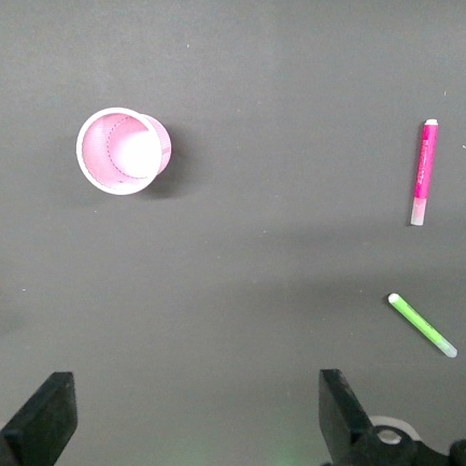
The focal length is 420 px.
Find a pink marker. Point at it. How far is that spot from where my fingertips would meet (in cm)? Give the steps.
Where the fingertips would meet: pixel (198, 398), depth ≈ 16.4 cm
Pink marker: pixel (428, 143), depth ≈ 51.7 cm
Forward = object depth − fingertip depth = 51.7 − 16.4 = 35.3 cm
Right of the fingertips ≈ 26.5 cm
Down from the fingertips ≈ -18.3 cm
Total distance = √(forward² + right² + down²) = √(35.3² + 26.5² + (-18.3)²) = 47.8 cm
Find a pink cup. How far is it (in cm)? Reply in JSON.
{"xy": [122, 144], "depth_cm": 52.1}
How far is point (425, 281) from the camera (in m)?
0.57
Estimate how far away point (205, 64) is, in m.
0.51
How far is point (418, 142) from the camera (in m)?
0.53
